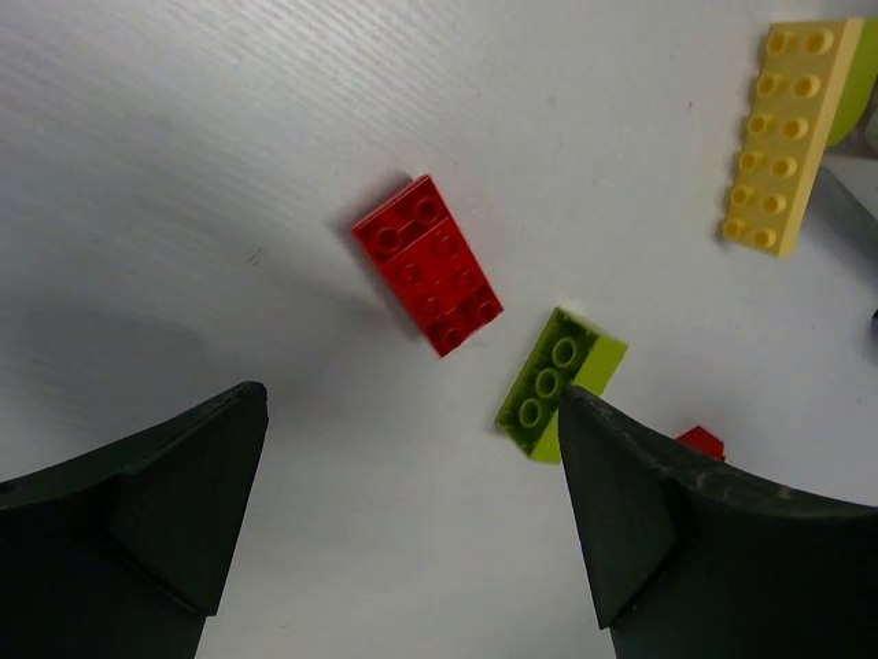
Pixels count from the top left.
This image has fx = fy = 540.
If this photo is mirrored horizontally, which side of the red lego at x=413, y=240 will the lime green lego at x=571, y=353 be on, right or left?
left
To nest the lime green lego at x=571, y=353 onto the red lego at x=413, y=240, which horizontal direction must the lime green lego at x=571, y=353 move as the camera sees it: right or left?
left
